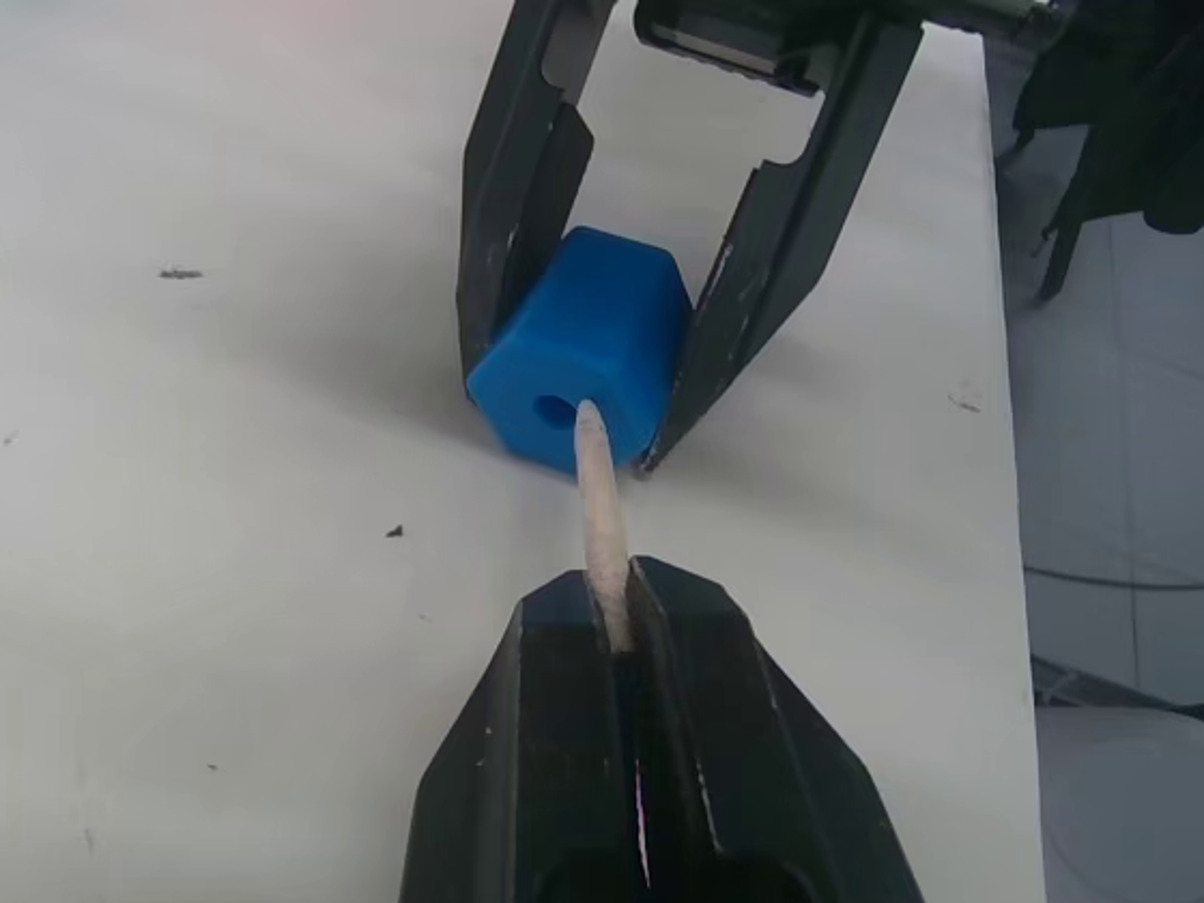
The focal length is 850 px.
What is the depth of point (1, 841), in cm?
9.6
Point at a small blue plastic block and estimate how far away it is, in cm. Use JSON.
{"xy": [594, 332], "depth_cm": 12.5}
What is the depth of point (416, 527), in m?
0.130
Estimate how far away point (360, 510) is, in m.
0.130
